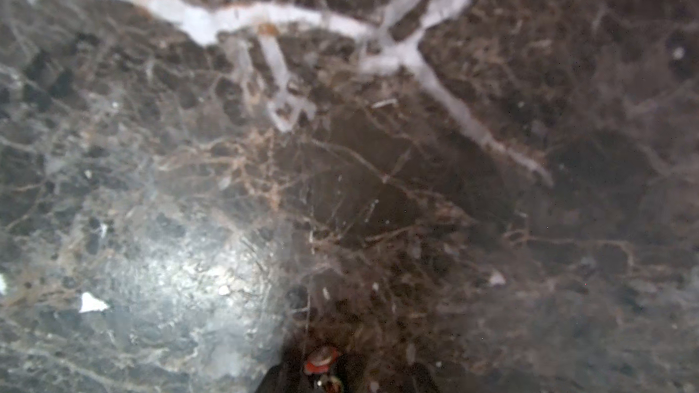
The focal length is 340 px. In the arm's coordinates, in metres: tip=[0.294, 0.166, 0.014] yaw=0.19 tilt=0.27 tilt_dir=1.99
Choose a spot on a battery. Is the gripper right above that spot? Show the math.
Battery: pixel (325, 365)
Spot straight below the gripper: (339, 384)
Error right in the picture ≈ -0.004 m
Error up in the picture ≈ 0.007 m
Picture right, in the arm's axes = (cos(yaw), sin(yaw)) = (cos(0.19), sin(0.19)) = (0.982, 0.189)
Picture up, in the arm's axes = (-sin(yaw), cos(yaw)) = (-0.189, 0.982)
Move = error right × picture right + error up × picture up = -0.004 × (0.982, 0.189) + 0.007 × (-0.189, 0.982) = (-0.005, 0.006) m
Target = tip + move = (0.294, 0.166) + (-0.005, 0.006) = (0.289, 0.172) m
Distance to move = √((-0.005)² + 0.006²) = 0.008 m
Lined up (within 0.02 m)? 0.008 < 0.02, so yes
